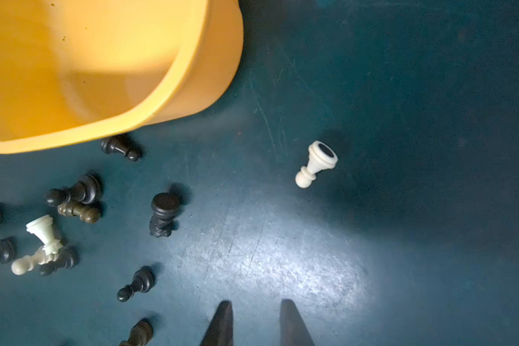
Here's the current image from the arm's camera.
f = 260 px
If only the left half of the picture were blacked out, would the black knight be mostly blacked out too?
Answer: yes
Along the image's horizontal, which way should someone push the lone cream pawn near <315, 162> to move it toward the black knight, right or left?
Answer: left
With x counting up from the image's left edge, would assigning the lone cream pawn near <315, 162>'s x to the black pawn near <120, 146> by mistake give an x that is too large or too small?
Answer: too large
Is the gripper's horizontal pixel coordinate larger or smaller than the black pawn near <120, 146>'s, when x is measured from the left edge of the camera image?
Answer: larger
